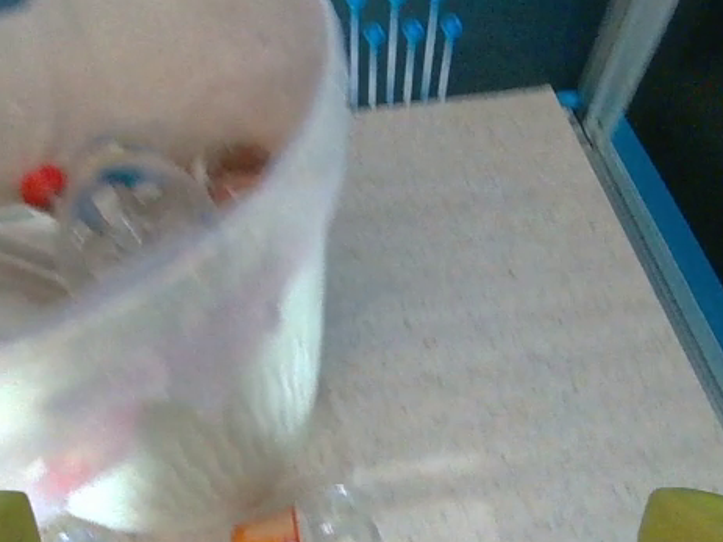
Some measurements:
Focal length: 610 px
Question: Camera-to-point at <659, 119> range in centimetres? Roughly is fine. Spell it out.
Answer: sixty centimetres

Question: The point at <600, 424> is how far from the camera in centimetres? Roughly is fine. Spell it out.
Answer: forty-five centimetres

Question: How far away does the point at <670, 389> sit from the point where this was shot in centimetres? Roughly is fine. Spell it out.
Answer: forty-seven centimetres

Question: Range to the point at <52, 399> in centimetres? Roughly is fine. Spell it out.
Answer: sixteen centimetres

